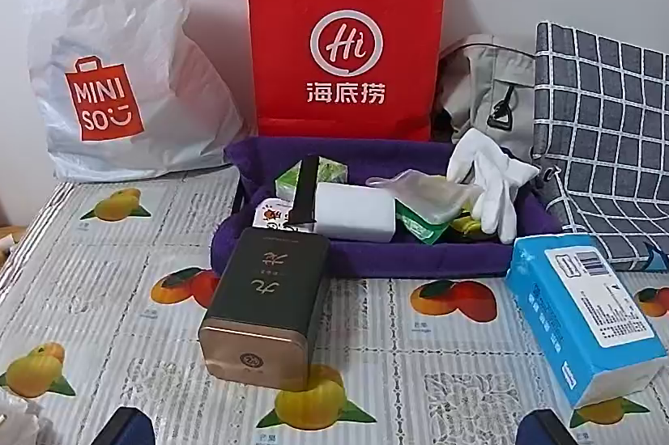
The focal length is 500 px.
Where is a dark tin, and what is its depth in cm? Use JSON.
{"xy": [267, 308], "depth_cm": 36.1}
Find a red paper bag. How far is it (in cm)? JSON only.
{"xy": [344, 41], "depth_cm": 53.9}
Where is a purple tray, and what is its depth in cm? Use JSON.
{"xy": [385, 256], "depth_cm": 46.0}
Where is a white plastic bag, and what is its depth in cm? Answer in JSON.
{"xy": [117, 57], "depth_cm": 45.0}
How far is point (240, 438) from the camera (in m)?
0.349
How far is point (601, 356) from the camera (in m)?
0.342
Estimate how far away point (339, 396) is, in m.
0.383
